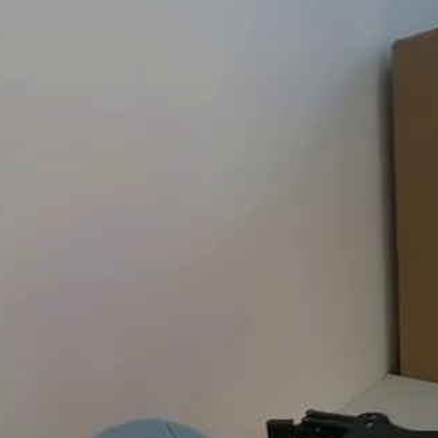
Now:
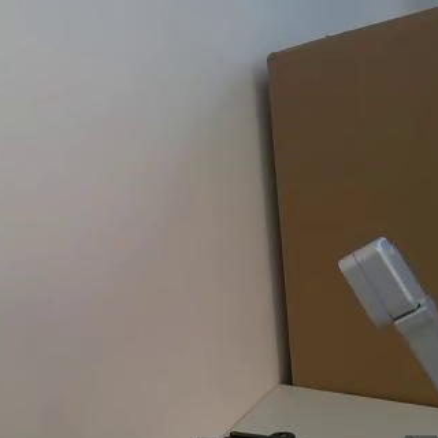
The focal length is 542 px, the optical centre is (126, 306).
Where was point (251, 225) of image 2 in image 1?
[367, 213]
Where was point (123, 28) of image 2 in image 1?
[255, 22]
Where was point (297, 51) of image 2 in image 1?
[426, 37]
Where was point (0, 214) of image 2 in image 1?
[142, 195]
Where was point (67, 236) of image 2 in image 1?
[197, 217]
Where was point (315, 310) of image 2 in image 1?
[431, 301]
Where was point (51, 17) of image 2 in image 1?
[192, 15]
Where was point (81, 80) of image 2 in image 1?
[215, 73]
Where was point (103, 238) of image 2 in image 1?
[228, 221]
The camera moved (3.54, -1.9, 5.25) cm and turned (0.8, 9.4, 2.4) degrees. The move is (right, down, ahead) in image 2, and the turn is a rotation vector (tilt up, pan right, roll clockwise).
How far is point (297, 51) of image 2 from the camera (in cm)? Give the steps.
In image 1: (426, 37)
Lens distortion: too large to triangulate
Depth ≈ 76.1 cm
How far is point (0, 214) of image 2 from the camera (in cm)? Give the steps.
In image 1: (142, 195)
Lens distortion: small
Without the rotation = (142, 195) rotated by (-0.8, -9.4, -2.4) degrees = (48, 203)
Shift in x = 48 − 0 = 48 px
Pixels from centre = 48 − 126 = -78 px
Depth = (focal length × move right − pixels from centre × move ahead) / shift = (542 × 3.54 − (-78) × 5.25) / 48 = (1918.68 − (-409.5)) / 48 = 2328.18 / 48 = 48.5 cm
